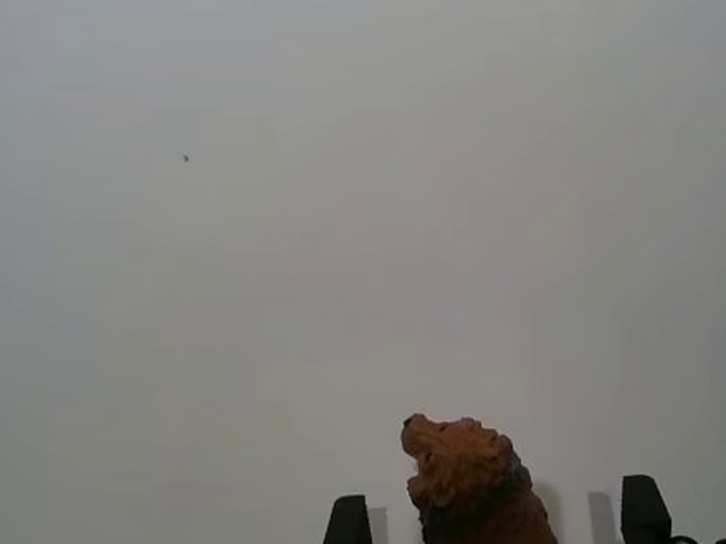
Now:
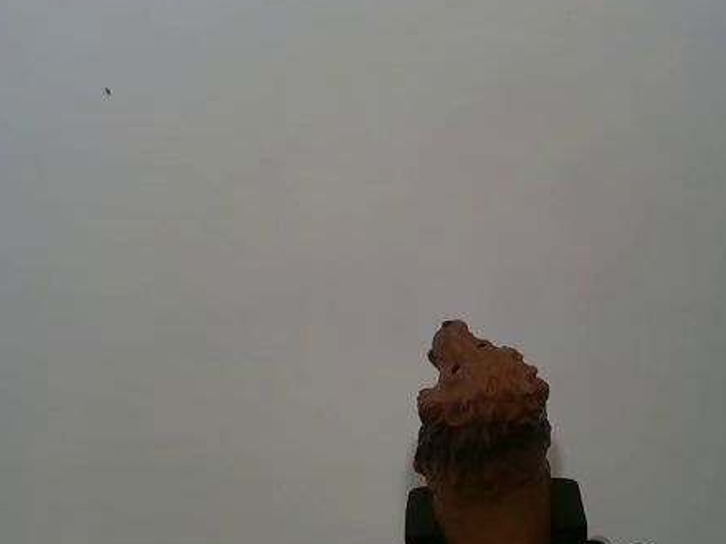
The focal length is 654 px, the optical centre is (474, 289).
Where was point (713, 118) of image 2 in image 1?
out of view
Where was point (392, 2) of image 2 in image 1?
[438, 83]
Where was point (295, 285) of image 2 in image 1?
[349, 336]
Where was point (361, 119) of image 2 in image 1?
[409, 188]
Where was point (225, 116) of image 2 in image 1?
[289, 183]
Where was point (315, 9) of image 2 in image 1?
[369, 88]
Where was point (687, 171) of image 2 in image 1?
[702, 240]
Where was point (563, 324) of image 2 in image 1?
[588, 378]
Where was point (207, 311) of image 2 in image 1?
[271, 358]
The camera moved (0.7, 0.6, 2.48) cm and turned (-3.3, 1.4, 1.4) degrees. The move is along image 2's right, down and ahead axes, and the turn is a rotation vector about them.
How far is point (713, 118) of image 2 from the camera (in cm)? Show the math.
Same point in image 1: out of view, so can't triangulate
Depth ≈ 23.6 cm
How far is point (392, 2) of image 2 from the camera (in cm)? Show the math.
Same point in image 1: (438, 83)
Lens distortion: small
Corrected for the turn = (438, 83) rotated by (3.3, -1.4, -1.4) degrees = (415, 42)
Shift in y = 42 - 2 = 40 px
Pixels from centre = 42 - 289 = -247 px
Depth = (focal length × move down - pixels from centre × move ahead) / shift = (654 × 0.6 - (-247) × 2.48) / 40 = (392.4 - (-612.56)) / 40 = 1004.96 / 40 = 25.1 cm
